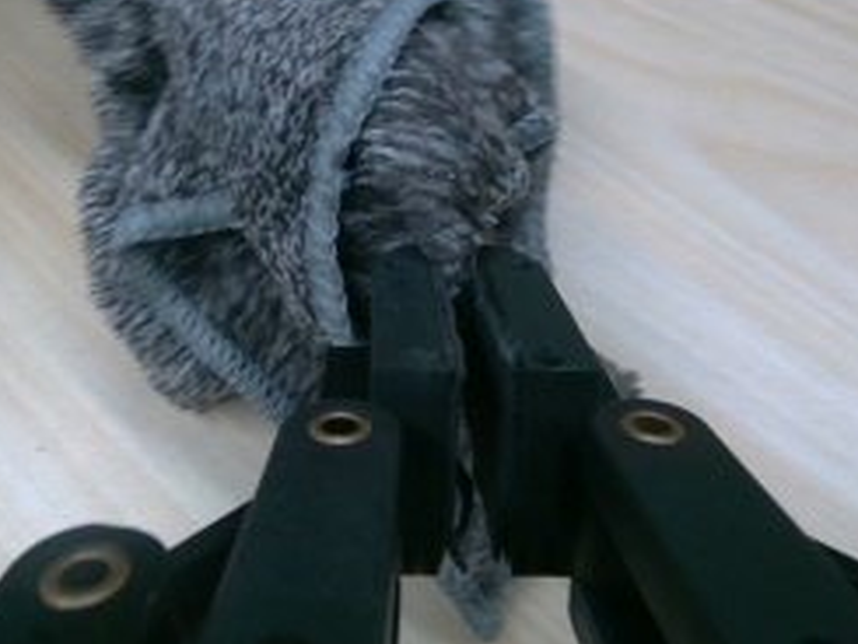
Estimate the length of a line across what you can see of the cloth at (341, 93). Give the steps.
Real span ~ 8.9 cm
Edge pixels: (98, 144), (551, 51)
Span in the image = sqrt((551 - 98)**2 + (144 - 51)**2) = 462 px
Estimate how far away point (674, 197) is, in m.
0.171
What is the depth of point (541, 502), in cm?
7.8
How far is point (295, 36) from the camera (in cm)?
9.8
